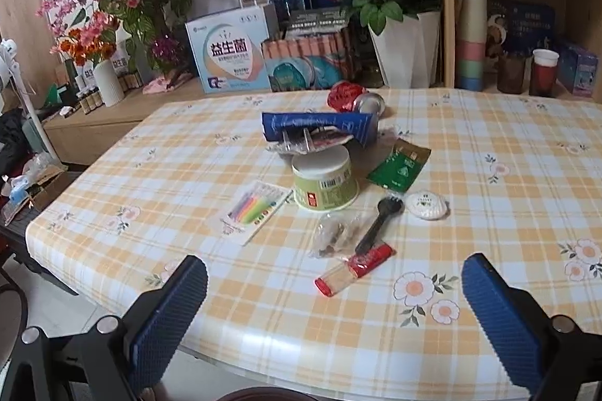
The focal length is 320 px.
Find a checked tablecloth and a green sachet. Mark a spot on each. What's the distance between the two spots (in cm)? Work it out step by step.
Checked tablecloth: at (516, 201), depth ≈ 35.8 cm
Green sachet: at (400, 165), depth ≈ 42.5 cm
Gap across the image ≈ 15.0 cm
Depth gap = 42.5 - 35.8 = 6.7 cm
Straight-line distance = √(gap across the image² + depth gap²) = √(15.0² + 6.7²) = 16.4 cm
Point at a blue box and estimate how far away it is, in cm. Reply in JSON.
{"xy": [318, 124], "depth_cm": 39.7}
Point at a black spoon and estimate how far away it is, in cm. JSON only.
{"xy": [380, 224], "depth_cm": 34.9}
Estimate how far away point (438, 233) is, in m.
0.337
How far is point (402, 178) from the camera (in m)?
0.411
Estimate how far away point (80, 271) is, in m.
0.339
